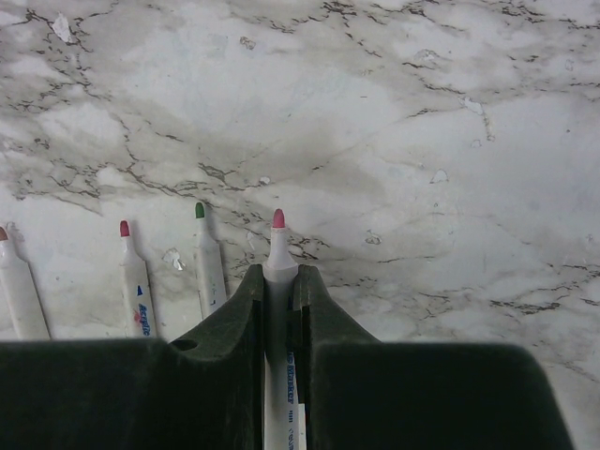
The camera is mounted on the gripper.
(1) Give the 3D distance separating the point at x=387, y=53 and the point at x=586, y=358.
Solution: 16.7cm.
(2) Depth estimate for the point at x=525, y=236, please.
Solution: 16.6cm.
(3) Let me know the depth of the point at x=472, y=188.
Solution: 16.6cm.
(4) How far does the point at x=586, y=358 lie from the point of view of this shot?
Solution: 16.9cm.
